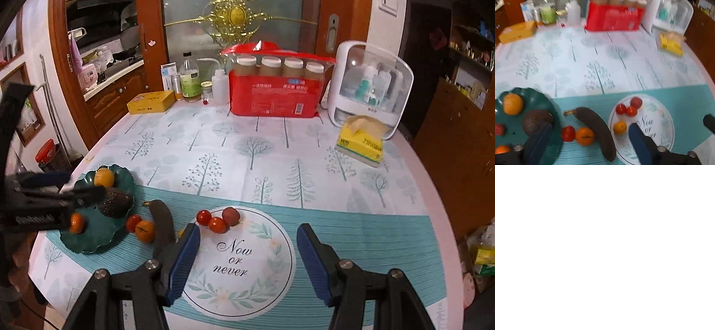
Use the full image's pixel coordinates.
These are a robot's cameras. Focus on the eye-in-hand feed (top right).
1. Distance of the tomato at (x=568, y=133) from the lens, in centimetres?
23.1 cm.
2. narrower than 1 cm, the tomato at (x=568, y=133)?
Nope.
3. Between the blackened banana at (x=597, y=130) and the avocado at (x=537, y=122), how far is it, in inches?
4.8 in.
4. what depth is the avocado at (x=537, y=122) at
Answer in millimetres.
211 mm.
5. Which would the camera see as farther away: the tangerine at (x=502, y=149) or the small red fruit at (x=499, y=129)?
The small red fruit.
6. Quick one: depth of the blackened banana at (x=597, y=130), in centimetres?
23.7 cm.
